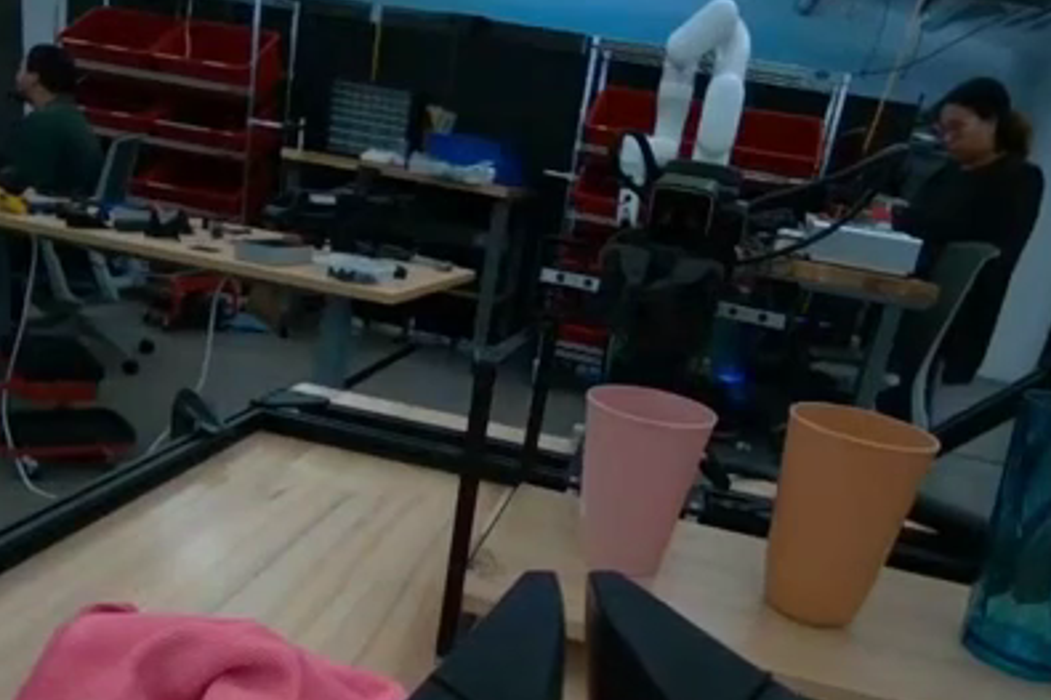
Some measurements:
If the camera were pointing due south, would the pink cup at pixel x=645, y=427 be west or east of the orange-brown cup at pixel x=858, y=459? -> east
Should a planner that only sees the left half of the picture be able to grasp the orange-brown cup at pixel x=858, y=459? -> no
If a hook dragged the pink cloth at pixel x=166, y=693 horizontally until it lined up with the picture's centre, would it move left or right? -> right
